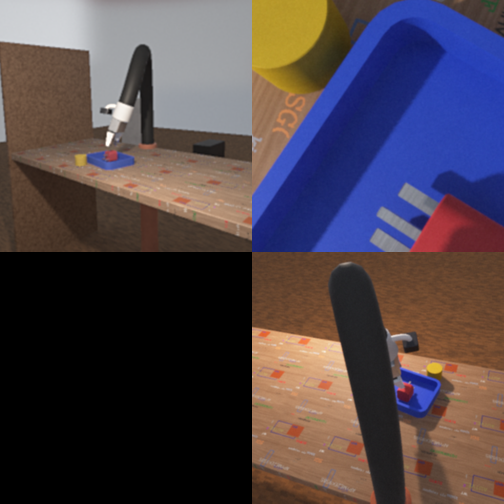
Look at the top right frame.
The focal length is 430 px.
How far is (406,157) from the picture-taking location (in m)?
0.192

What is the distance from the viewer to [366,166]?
0.638ft

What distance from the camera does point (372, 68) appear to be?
18.9cm

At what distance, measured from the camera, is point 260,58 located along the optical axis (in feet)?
0.579

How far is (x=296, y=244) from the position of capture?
0.633 ft

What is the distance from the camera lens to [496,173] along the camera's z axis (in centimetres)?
18.3

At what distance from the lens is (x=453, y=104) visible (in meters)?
0.193

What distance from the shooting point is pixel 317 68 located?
18.9 cm

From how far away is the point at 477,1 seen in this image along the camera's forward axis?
0.669 ft
